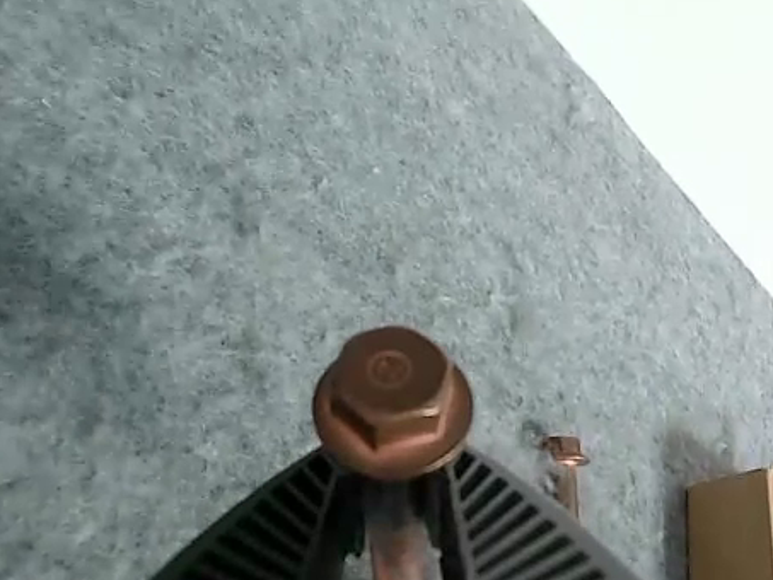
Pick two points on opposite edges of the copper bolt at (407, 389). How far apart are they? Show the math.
Real span: about 2.1 cm
Opposite edges: (352, 468), (438, 347)
Apparent span = sqrt((438 - 352)^2 + (468 - 347)^2) = 148 px
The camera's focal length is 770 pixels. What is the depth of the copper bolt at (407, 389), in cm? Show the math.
Depth = focal length * real span / apparent span = 770 * 2.1 / 148 = 10.9 cm
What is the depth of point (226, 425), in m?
0.199
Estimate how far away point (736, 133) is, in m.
0.423
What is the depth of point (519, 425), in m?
0.282
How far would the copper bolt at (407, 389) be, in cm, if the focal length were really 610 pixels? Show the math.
Depth = focal length * real span / apparent span = 610 * 2.1 / 148 = 8.7 cm
